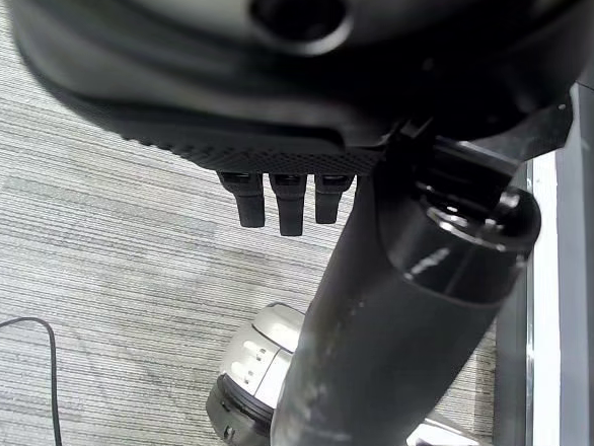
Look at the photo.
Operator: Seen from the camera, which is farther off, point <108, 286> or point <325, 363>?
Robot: Point <108, 286>
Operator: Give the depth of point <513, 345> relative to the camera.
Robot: 513 millimetres
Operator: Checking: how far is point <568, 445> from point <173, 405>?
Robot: 591 millimetres
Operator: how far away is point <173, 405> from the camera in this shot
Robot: 469 millimetres
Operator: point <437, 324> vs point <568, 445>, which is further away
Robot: Point <568, 445>
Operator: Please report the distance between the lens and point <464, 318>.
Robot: 67 millimetres
